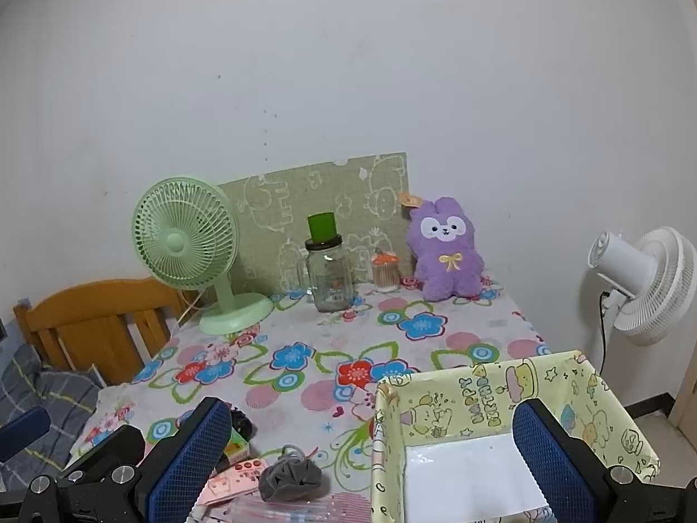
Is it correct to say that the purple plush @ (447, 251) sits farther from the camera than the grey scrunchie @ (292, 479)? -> Yes.
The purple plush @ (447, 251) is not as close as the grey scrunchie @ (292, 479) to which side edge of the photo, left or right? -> Left.
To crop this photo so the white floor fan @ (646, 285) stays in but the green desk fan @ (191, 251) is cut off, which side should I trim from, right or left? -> Left.
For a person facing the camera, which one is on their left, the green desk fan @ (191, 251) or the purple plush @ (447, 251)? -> The purple plush.
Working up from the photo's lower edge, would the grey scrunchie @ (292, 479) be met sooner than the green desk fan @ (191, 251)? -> Yes.
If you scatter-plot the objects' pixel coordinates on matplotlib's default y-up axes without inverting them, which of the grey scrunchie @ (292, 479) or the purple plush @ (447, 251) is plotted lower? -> The purple plush.
